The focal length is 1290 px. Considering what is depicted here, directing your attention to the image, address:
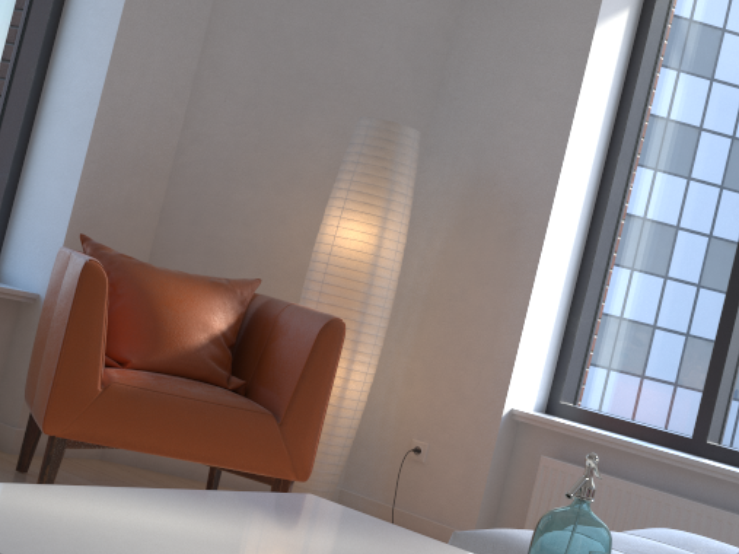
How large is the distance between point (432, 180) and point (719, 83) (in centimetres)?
121

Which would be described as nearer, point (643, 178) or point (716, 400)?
point (716, 400)

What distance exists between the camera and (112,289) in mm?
4291

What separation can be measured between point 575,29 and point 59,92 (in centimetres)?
203

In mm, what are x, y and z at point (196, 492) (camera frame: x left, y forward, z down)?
(321, 2391, 397)

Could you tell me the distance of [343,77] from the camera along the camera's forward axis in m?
5.32

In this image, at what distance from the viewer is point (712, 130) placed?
5173 mm

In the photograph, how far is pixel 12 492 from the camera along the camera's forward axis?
2.00 m

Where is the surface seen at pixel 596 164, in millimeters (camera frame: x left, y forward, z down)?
(-918, 5224, -457)

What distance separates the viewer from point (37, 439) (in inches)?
177

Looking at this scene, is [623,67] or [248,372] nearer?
[248,372]

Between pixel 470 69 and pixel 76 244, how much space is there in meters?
1.74

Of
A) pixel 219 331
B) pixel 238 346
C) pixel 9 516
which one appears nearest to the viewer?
pixel 9 516

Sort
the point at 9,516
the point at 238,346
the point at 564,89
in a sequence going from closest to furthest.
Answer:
1. the point at 9,516
2. the point at 238,346
3. the point at 564,89

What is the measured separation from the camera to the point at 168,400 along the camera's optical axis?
3.94 m

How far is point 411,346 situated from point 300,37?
4.41 ft

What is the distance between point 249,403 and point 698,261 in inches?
79.1

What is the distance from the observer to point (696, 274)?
512 centimetres

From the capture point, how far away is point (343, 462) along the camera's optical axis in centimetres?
491

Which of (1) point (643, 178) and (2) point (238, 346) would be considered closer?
(2) point (238, 346)

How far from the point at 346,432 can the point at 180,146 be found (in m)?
1.35

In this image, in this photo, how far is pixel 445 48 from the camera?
538 centimetres

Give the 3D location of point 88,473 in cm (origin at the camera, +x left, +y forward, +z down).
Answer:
(105, 481, 73)
